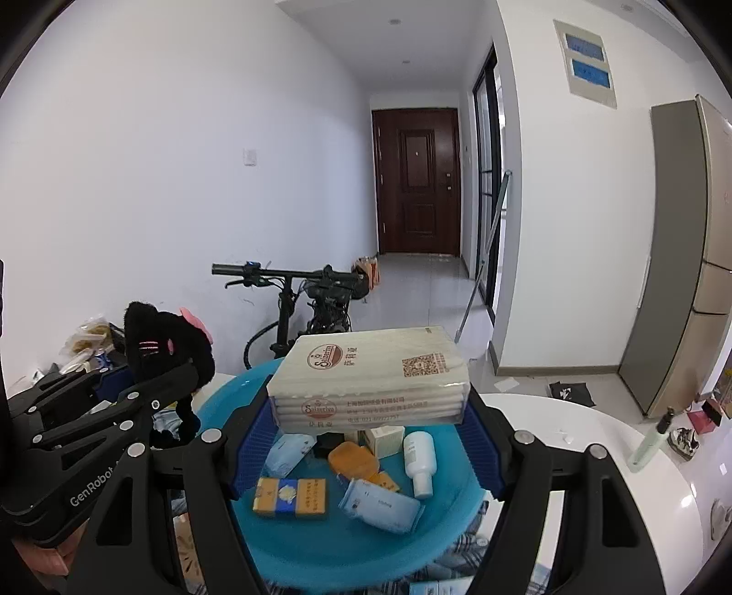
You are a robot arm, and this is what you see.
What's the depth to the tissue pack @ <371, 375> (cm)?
9.8 centimeters
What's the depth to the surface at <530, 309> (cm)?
135.7 centimeters
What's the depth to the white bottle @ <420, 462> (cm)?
29.7 centimeters
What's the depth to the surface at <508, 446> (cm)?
6.5 centimeters
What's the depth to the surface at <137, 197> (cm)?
59.4 centimeters
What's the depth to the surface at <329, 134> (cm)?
198.9 centimeters
